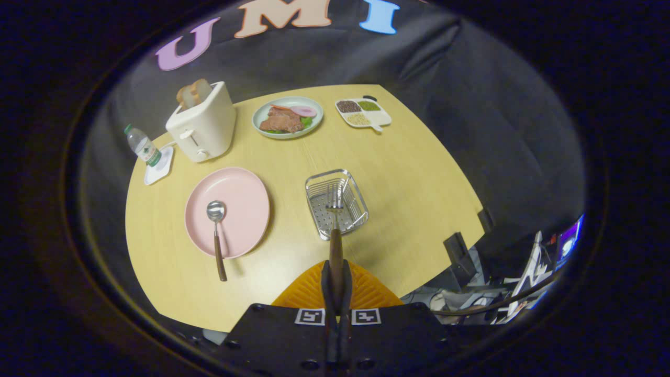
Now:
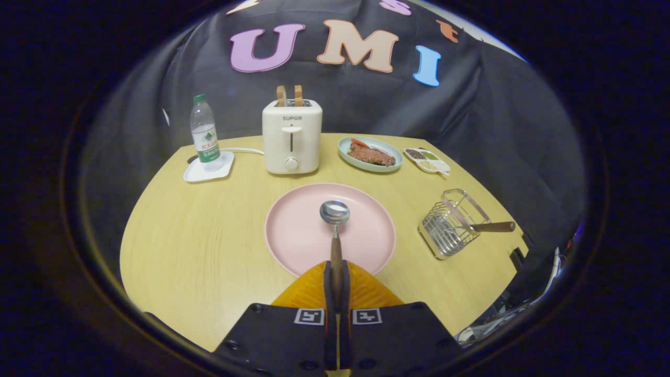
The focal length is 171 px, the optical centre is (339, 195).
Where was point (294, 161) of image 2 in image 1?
[202, 153]
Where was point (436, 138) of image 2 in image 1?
[398, 81]
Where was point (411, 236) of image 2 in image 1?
[299, 212]
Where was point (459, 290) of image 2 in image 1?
hidden
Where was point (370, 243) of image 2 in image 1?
[255, 220]
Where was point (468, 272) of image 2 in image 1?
[360, 254]
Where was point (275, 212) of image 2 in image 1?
[193, 201]
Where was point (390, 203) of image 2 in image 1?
[288, 176]
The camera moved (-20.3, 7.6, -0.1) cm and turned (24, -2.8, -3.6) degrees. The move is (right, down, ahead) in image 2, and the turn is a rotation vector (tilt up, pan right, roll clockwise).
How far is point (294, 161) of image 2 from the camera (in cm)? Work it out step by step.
Match in image 1: (202, 153)
Lens distortion: too large to triangulate
Estimated depth ≈ 32.5 cm
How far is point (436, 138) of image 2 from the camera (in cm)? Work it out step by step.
Match in image 1: (398, 81)
Lens distortion: too large to triangulate
Estimated depth ≈ 80.8 cm
